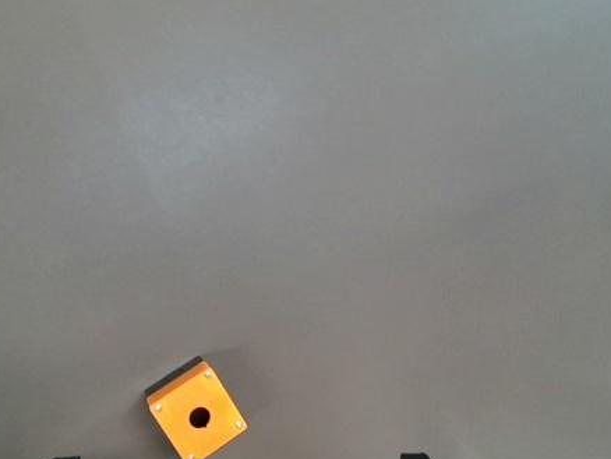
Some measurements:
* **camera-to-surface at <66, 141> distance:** 54 centimetres
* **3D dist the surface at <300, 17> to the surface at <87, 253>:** 35 centimetres
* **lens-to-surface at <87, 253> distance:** 55 centimetres
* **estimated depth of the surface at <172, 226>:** 58 centimetres
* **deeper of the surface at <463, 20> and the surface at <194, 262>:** the surface at <463, 20>
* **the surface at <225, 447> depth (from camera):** 60 centimetres
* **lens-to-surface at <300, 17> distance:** 63 centimetres
